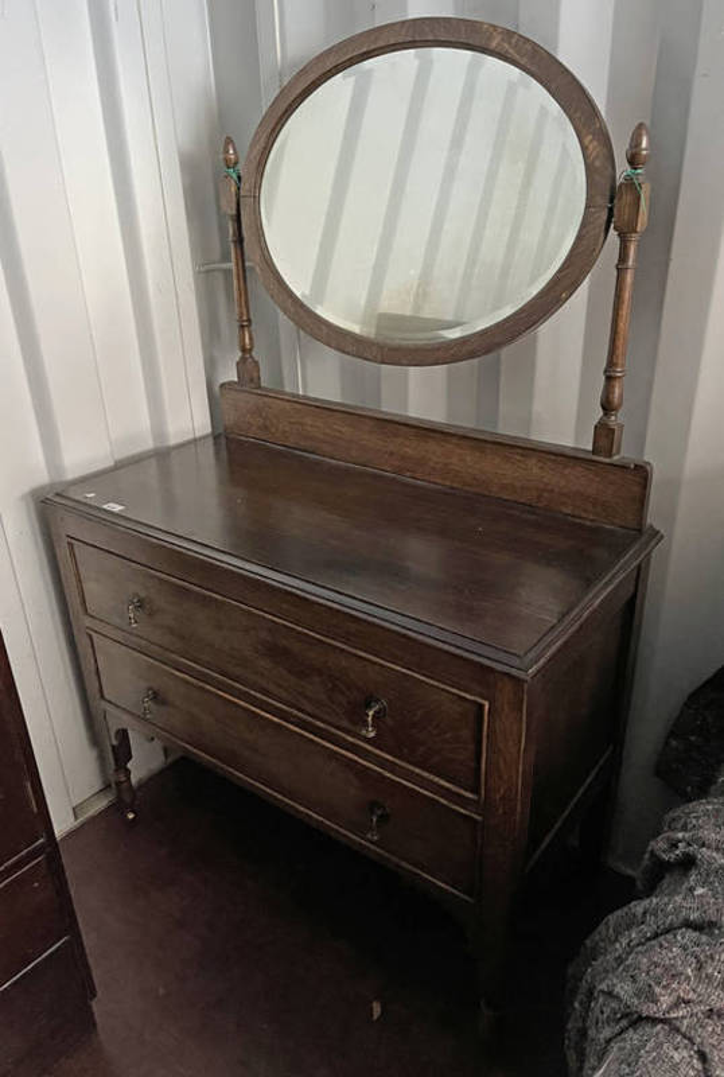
Could you tell me the width of the mirror glass?
Answer:
~0.51 m
Could you tell me the width of the oak dressing chest?
Answer:
~0.91 m
Could you tell me the width of the wooden mirror frame?
Answer:
~0.57 m
